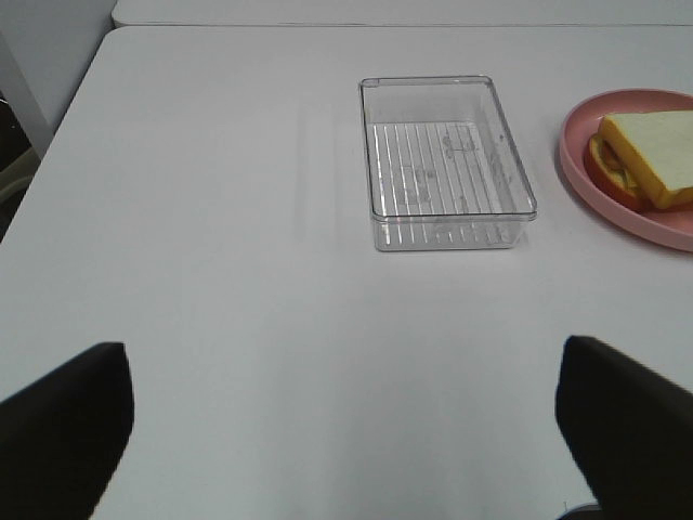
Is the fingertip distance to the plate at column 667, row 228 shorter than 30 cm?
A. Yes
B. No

B.

